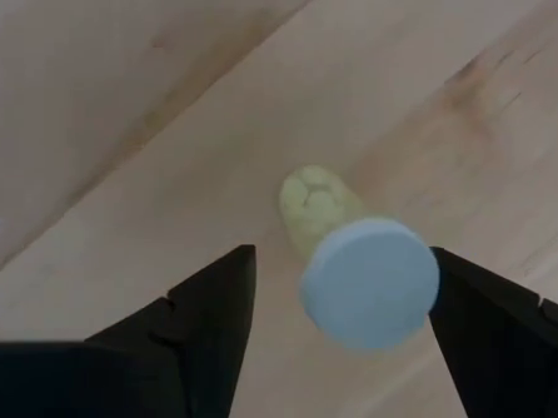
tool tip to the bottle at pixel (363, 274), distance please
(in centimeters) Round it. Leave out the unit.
3
